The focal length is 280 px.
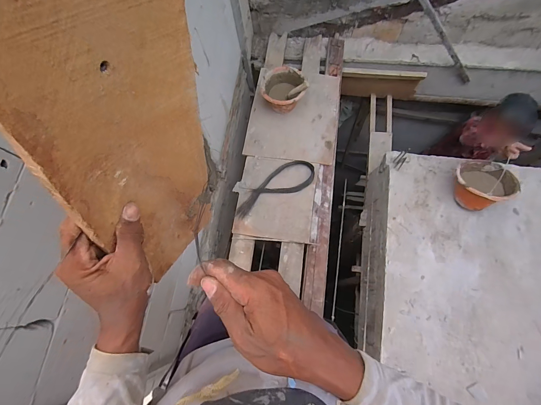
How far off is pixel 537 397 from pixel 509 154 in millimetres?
1066

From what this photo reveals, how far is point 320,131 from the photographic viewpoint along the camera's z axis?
5.469ft

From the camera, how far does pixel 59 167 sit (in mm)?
206

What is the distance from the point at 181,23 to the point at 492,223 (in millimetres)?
1728

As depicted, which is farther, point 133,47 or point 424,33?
point 424,33

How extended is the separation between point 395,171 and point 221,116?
39.82 inches

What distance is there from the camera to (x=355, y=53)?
6.435 ft

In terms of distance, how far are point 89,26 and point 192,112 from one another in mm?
141

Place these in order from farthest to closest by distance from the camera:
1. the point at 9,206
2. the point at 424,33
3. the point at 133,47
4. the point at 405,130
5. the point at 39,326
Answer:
the point at 405,130, the point at 424,33, the point at 39,326, the point at 9,206, the point at 133,47

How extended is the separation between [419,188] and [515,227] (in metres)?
0.496

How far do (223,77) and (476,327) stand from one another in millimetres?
1756

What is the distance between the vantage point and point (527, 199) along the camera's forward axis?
145.1 cm

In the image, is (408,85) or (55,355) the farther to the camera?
(408,85)

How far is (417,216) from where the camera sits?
1.493m

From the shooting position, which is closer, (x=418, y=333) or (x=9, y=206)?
(x=9, y=206)

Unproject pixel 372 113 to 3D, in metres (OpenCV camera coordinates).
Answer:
(0.779, -0.678, 2.150)

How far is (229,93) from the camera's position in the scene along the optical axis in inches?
66.07

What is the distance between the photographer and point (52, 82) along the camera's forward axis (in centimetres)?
17.7

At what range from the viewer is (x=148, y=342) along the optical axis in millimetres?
1101

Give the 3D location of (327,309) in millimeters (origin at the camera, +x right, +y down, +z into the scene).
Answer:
(285, 535, 1414)

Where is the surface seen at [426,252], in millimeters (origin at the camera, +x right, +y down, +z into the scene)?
(786, 252, 1424)

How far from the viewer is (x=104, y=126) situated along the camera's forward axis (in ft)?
0.749

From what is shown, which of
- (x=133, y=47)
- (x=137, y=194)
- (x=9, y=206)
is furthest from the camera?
(x=9, y=206)
